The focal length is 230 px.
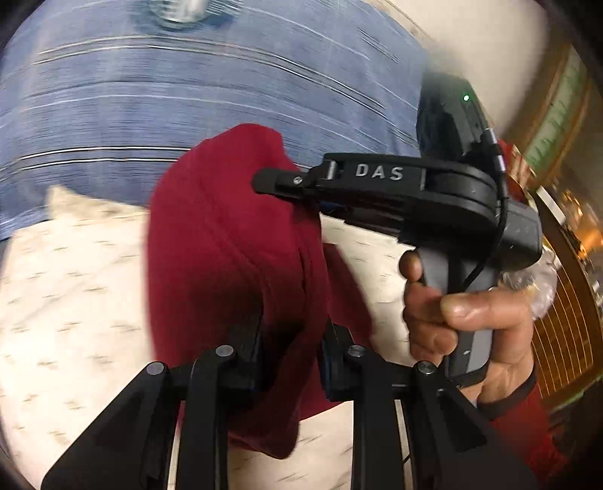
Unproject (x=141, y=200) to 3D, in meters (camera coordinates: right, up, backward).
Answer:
(-0.210, 0.066, -0.274)

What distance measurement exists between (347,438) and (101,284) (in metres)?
0.290

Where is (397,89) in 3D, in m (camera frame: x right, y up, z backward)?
(0.206, 0.308, -0.340)

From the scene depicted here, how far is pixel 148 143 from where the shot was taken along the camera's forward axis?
0.765 ft

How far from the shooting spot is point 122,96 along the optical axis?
18.4 cm

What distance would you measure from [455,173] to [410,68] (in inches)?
18.22

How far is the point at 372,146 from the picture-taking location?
37.8 centimetres

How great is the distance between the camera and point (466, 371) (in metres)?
0.088

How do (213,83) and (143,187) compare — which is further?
(143,187)

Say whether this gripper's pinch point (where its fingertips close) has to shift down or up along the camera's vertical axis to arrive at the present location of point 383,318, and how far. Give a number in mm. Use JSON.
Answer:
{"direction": "down", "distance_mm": 58}

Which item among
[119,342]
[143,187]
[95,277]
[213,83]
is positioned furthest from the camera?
[143,187]

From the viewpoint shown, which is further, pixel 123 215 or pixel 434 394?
pixel 123 215

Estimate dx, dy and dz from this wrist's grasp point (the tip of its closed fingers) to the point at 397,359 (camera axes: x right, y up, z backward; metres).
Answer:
(0.131, -0.104, -0.111)

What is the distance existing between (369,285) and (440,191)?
260 mm

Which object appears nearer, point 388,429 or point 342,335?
point 388,429

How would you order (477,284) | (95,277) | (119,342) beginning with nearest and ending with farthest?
1. (477,284)
2. (119,342)
3. (95,277)

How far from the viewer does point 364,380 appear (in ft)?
0.207

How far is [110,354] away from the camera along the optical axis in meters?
0.143

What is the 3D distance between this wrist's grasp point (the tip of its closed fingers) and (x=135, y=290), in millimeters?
173

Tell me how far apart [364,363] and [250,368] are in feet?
0.131

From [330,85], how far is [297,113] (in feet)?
0.247

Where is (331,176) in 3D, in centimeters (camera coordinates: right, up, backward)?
(1.9, 3.4, -10.5)

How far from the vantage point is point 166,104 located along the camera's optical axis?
221 millimetres

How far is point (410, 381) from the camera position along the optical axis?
0.065 meters

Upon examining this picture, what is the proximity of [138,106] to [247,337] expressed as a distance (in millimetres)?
297

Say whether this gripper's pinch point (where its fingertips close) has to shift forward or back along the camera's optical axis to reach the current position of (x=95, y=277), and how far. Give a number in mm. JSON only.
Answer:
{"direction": "forward", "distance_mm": 49}

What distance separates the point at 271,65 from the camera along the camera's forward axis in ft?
0.817
